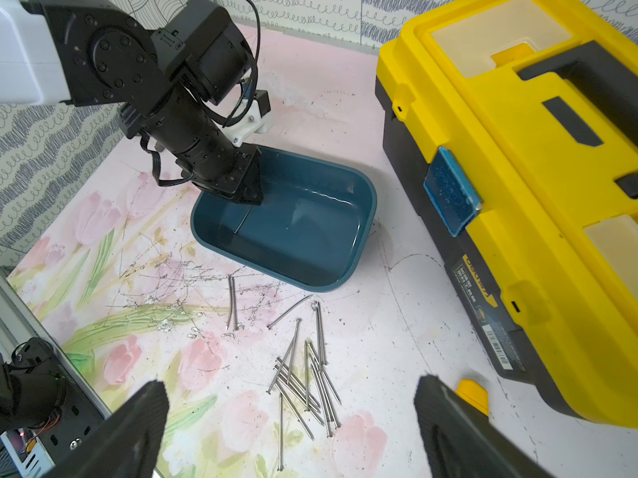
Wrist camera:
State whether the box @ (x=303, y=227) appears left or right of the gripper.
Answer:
Right, no doubt.
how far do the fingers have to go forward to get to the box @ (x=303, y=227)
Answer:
Approx. 31.8 cm.
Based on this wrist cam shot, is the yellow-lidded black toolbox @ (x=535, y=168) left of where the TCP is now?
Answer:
Nope
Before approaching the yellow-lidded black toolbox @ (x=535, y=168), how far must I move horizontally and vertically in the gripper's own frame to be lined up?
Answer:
You'd move 17.7 cm to the right and 4.2 cm up.
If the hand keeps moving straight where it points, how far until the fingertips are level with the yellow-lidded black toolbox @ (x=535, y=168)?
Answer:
Still 13.6 cm.
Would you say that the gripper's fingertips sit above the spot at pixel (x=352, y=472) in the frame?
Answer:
Yep.
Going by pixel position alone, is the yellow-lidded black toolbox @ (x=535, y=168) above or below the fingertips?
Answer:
In the photo, the yellow-lidded black toolbox @ (x=535, y=168) is above the fingertips.
